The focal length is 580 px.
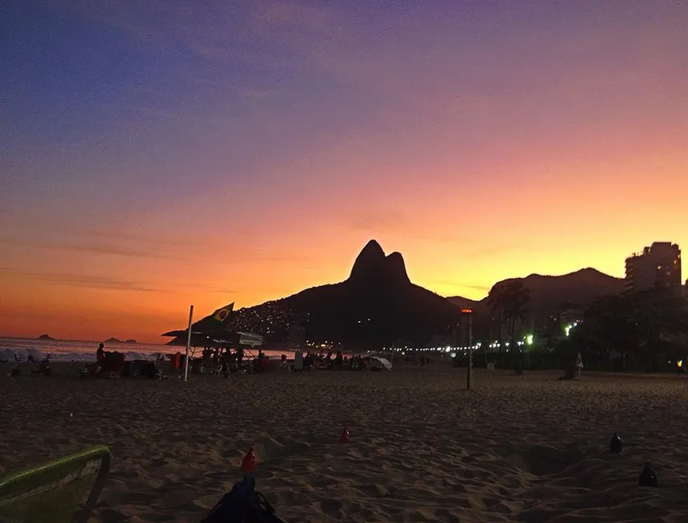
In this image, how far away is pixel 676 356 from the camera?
51.1 metres

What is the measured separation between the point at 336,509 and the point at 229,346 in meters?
26.0

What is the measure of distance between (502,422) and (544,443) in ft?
7.99

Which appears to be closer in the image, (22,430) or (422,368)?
(22,430)

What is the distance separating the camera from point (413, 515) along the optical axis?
493 cm

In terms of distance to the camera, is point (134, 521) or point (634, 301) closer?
point (134, 521)

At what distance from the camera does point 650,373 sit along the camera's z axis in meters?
45.8

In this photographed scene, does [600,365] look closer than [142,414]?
No

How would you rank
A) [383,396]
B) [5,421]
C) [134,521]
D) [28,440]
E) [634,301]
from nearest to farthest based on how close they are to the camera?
1. [134,521]
2. [28,440]
3. [5,421]
4. [383,396]
5. [634,301]

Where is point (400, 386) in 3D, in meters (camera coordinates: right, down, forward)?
(2.15, 4.76, 22.20)

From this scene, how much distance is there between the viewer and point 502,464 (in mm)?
7211

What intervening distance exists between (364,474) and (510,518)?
5.69 feet

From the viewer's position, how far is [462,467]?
6.81 metres

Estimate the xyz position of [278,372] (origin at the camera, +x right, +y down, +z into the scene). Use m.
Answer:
(-3.77, 6.39, 33.72)

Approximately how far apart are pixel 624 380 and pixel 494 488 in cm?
2881

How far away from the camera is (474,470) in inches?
263

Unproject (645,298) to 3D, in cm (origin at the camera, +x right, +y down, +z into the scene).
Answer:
(2542, 311, 4919)

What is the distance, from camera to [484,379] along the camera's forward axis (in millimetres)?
30016

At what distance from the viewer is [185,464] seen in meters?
6.82

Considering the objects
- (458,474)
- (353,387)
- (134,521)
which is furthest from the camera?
(353,387)

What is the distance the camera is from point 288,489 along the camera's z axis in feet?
18.2

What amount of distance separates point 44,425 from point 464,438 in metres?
6.67

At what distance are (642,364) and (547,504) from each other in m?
51.6
